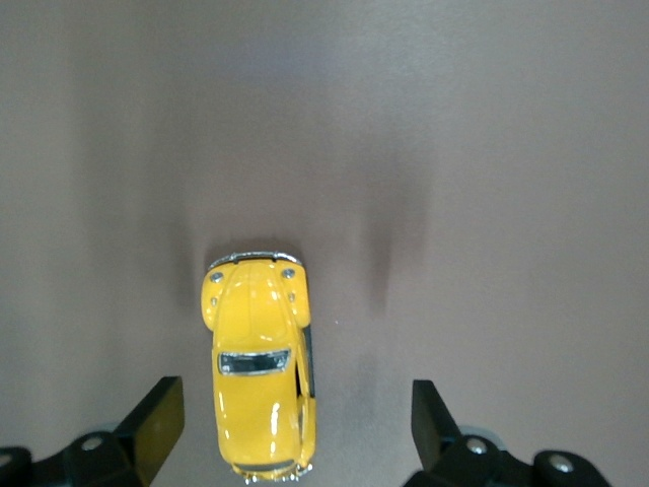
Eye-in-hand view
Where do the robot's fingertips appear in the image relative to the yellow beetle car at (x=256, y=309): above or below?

below

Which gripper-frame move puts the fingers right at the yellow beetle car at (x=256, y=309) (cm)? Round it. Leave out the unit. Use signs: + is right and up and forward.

-2, 3, 0

